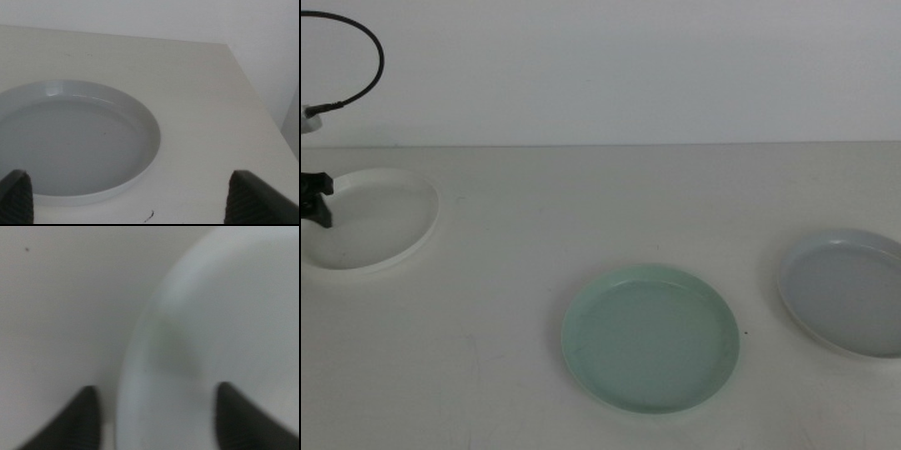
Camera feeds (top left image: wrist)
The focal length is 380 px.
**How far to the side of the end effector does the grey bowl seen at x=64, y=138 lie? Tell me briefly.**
From here, 5.8 cm to the left.

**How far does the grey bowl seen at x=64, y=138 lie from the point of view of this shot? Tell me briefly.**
It's about 39.4 cm away.

